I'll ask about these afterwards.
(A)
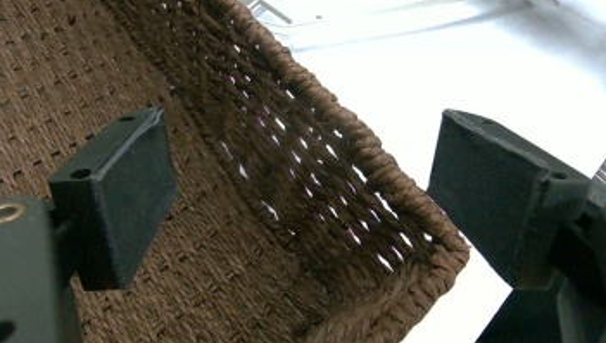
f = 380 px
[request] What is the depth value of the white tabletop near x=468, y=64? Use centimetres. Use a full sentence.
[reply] The picture puts the white tabletop near x=468, y=64 at a depth of 36 centimetres.
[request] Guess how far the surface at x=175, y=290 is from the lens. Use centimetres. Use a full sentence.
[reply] The scene depth at the surface at x=175, y=290 is 20 centimetres.
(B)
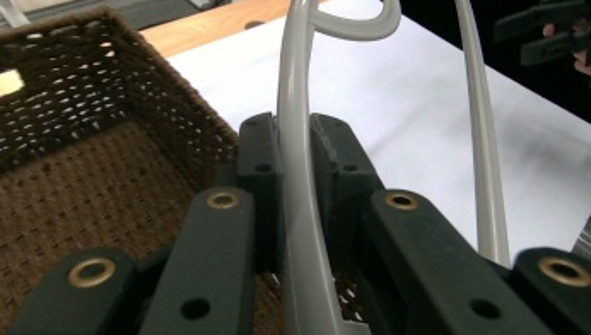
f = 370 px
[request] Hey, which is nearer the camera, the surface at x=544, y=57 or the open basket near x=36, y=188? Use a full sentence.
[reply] Of the surface at x=544, y=57 and the open basket near x=36, y=188, the lower depth value goes to the open basket near x=36, y=188.
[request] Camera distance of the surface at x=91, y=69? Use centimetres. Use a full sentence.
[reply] The scene depth at the surface at x=91, y=69 is 34 centimetres.
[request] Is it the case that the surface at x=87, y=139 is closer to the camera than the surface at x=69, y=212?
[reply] no
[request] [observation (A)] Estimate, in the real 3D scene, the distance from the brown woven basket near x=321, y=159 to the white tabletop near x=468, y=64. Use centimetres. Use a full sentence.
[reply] The distance from the brown woven basket near x=321, y=159 to the white tabletop near x=468, y=64 is 27 centimetres.
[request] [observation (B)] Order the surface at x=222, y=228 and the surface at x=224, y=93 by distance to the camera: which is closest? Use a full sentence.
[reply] From the camera's viewpoint, the closer of the surface at x=222, y=228 and the surface at x=224, y=93 is the surface at x=222, y=228.
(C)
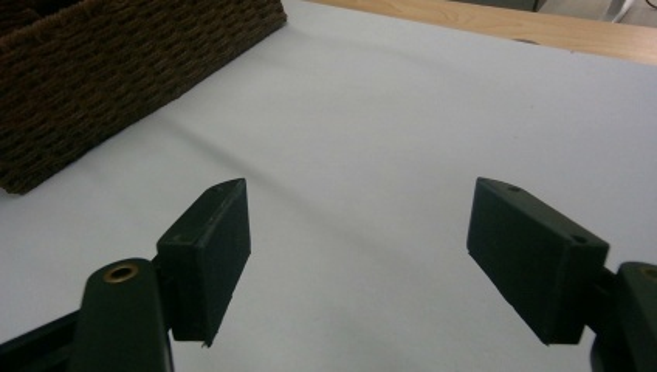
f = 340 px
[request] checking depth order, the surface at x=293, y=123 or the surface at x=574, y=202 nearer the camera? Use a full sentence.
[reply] Of the surface at x=293, y=123 and the surface at x=574, y=202, the shallower in depth is the surface at x=574, y=202.
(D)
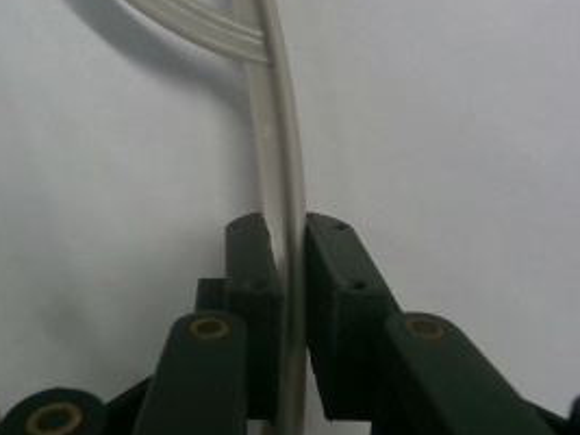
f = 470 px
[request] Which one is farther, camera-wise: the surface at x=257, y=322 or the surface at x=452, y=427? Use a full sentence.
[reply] Of the pair the surface at x=257, y=322 and the surface at x=452, y=427, the one farther out is the surface at x=257, y=322.
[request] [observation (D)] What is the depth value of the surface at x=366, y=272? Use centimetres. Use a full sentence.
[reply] Judging by eye, the surface at x=366, y=272 is 8 centimetres from the camera.
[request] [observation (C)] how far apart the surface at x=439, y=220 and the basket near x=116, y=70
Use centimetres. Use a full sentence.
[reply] The surface at x=439, y=220 and the basket near x=116, y=70 are 34 centimetres apart.
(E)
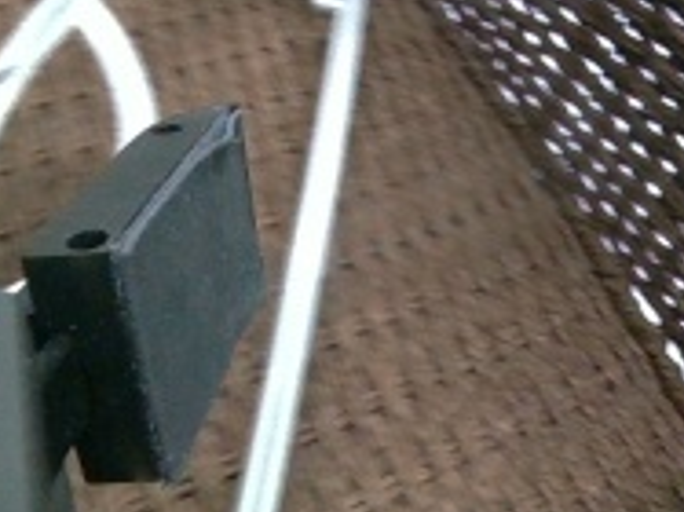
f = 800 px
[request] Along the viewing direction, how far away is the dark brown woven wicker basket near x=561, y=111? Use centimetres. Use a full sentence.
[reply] Judging by eye, the dark brown woven wicker basket near x=561, y=111 is 28 centimetres from the camera.
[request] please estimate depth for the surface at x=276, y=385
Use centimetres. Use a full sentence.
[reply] The camera sees the surface at x=276, y=385 at a depth of 24 centimetres.
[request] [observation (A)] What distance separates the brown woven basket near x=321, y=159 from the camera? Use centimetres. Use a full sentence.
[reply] The estimated depth of the brown woven basket near x=321, y=159 from the camera is 16 centimetres.
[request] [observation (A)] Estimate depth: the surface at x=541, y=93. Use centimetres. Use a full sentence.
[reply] Relative to the camera, the surface at x=541, y=93 sits at a depth of 36 centimetres.
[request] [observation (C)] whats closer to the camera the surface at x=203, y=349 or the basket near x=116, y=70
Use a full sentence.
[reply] Checking the surface at x=203, y=349 against the basket near x=116, y=70, the one with less depth is the surface at x=203, y=349.
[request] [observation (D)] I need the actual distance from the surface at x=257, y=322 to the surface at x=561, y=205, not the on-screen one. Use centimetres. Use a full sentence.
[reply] The straight-line distance between the surface at x=257, y=322 and the surface at x=561, y=205 is 10 centimetres.
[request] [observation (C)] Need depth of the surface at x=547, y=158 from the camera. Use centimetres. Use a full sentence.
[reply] The camera sees the surface at x=547, y=158 at a depth of 24 centimetres.
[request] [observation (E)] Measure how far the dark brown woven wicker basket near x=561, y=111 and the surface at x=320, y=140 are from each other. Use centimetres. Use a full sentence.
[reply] The straight-line distance between the dark brown woven wicker basket near x=561, y=111 and the surface at x=320, y=140 is 9 centimetres.
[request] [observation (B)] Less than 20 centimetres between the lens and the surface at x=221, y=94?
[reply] no
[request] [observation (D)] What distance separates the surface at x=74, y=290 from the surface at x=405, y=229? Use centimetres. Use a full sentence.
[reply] The surface at x=74, y=290 and the surface at x=405, y=229 sit about 8 centimetres from each other.
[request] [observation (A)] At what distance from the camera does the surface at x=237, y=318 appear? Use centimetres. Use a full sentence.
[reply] Seen from the camera, the surface at x=237, y=318 lies at a depth of 20 centimetres.
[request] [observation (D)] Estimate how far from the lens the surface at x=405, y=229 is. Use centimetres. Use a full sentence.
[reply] The surface at x=405, y=229 lies at roughly 12 centimetres from the camera.
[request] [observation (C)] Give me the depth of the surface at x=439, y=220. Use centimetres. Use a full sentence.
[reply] Measured from the camera, the surface at x=439, y=220 is 23 centimetres away.
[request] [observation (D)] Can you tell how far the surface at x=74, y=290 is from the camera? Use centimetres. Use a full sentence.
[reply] From the lens, the surface at x=74, y=290 is about 11 centimetres away.
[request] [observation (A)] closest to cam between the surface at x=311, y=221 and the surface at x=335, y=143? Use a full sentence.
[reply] From the camera's viewpoint, the closer of the surface at x=311, y=221 and the surface at x=335, y=143 is the surface at x=335, y=143.
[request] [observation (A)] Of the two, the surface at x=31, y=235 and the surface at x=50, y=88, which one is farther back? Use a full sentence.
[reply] Between the surface at x=31, y=235 and the surface at x=50, y=88, the one lying at greater depth is the surface at x=50, y=88.
